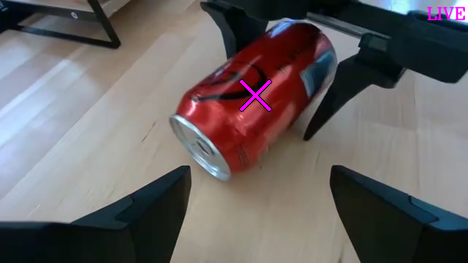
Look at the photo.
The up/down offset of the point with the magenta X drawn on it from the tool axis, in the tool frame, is 1.2 inches up.
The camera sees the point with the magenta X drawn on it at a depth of 5.2 inches.
